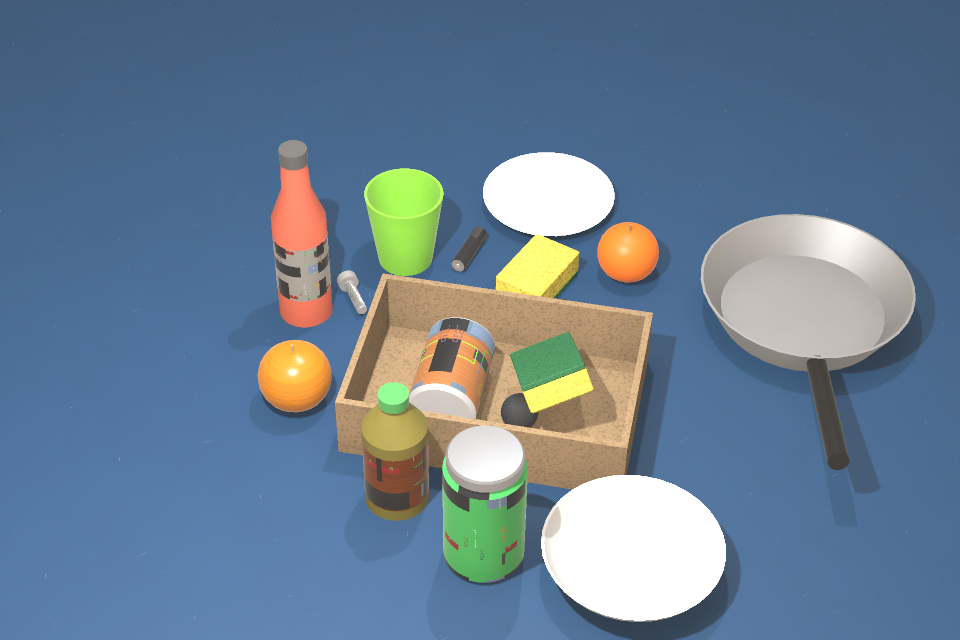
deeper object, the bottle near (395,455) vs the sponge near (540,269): the sponge
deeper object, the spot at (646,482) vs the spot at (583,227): the spot at (583,227)
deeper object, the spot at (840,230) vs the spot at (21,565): the spot at (840,230)
